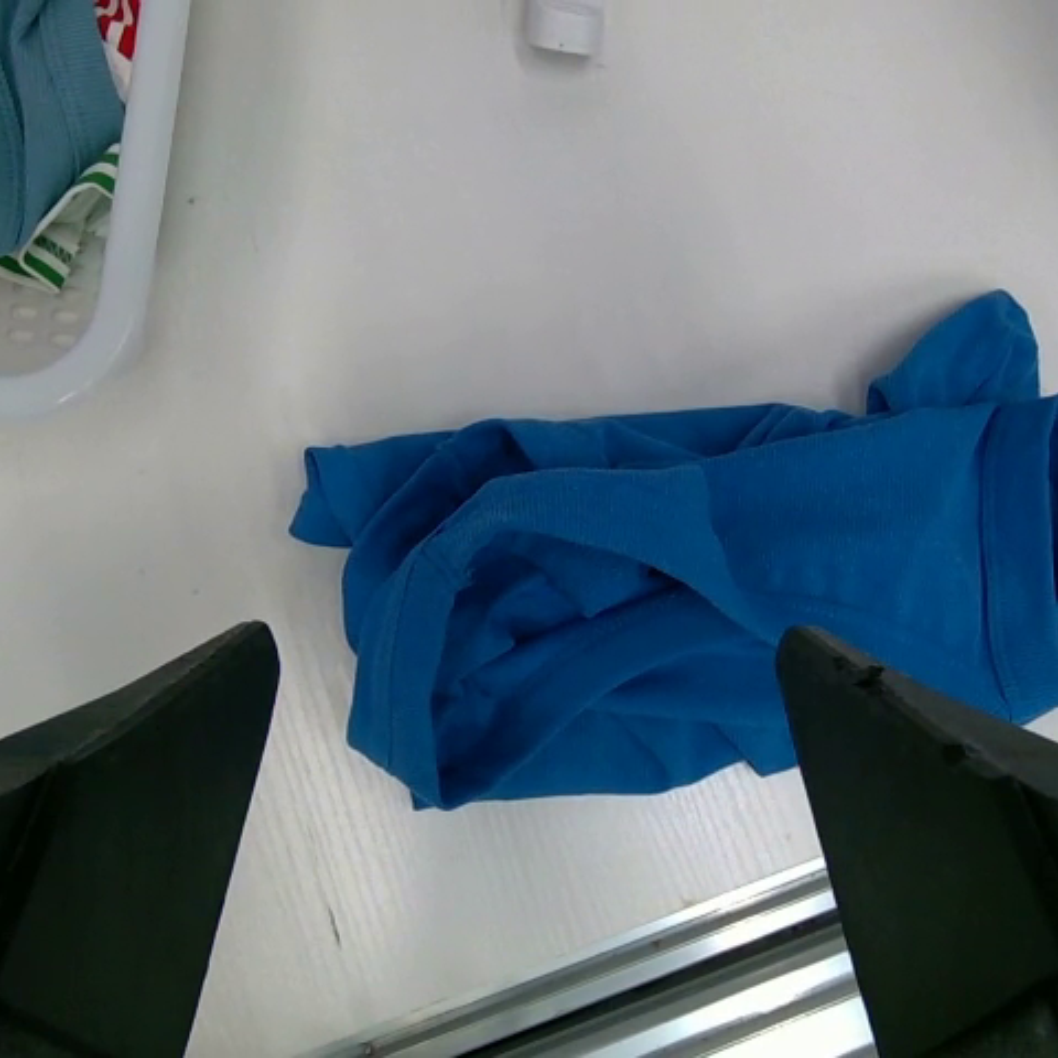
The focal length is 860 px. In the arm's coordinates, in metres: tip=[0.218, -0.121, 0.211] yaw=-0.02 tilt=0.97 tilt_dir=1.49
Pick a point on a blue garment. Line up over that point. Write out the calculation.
Blue garment: pixel (574, 594)
Where the gripper would land: (496, 635)
Offset right in the picture ≈ 0.028 m
Offset up in the picture ≈ 0.015 m
Picture right, in the arm's axes = (cos(yaw), sin(yaw)) = (cos(-0.02), sin(-0.02)) = (1.000, -0.020)
Picture up, in the arm's axes = (-sin(yaw), cos(yaw)) = (0.020, 1.000)
Move = offset right × picture right + offset up × picture up = 0.028 × (1.000, -0.020) + 0.015 × (0.020, 1.000) = (0.028, 0.014) m
New position = tip + move = (0.218, -0.121) + (0.028, 0.014) = (0.246, -0.107) m
Distance to move = √(0.028² + 0.014²) = 0.031 m
Lined up before moving (within 0.02 m)? 0.031 ≥ 0.02, so no
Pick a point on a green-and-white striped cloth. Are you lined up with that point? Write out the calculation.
Green-and-white striped cloth: pixel (40, 265)
Where the gripper would land: (496, 635)
Offset right in the picture ≈ -0.173 m
Offset up in the picture ≈ 0.135 m
Picture right, in the arm's axes = (cos(yaw), sin(yaw)) = (cos(-0.02), sin(-0.02)) = (1.000, -0.020)
Picture up, in the arm's axes = (-sin(yaw), cos(yaw)) = (0.020, 1.000)
Move = offset right × picture right + offset up × picture up = -0.173 × (1.000, -0.020) + 0.135 × (0.020, 1.000) = (-0.170, 0.138) m
New position = tip + move = (0.218, -0.121) + (-0.170, 0.138) = (0.048, 0.017) m
Distance to move = √((-0.170)² + 0.138²) = 0.219 m
Lined up (within 0.02 m)? 0.219 ≥ 0.02, so no
